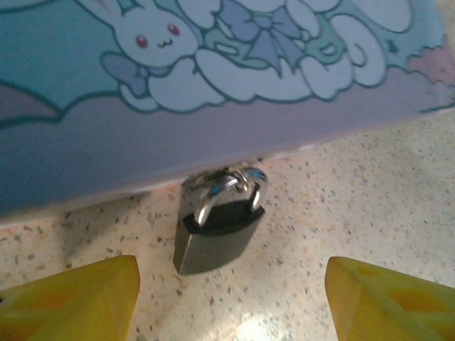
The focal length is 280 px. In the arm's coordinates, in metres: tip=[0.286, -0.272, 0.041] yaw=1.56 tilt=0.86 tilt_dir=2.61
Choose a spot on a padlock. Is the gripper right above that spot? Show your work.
Padlock: at (217, 238)
Where the gripper would land: (212, 267)
Gap right in the picture ≈ -0.004 m
Gap up in the picture ≈ 0.011 m
Picture right, in the arm's axes = (cos(yaw), sin(yaw)) = (cos(1.56), sin(1.56)) = (0.011, 1.000)
Picture up, in the arm's axes = (-sin(yaw), cos(yaw)) = (-1.000, 0.011)
Move = gap right × picture right + gap up × picture up = -0.004 × (0.011, 1.000) + 0.011 × (-1.000, 0.011) = (-0.011, -0.004) m
New position = tip + move = (0.286, -0.272) + (-0.011, -0.004) = (0.275, -0.276) m
Length of the move = √((-0.011)² + (-0.004)²) = 0.012 m
Lined up (within 0.02 m)? 0.012 < 0.02, so yes
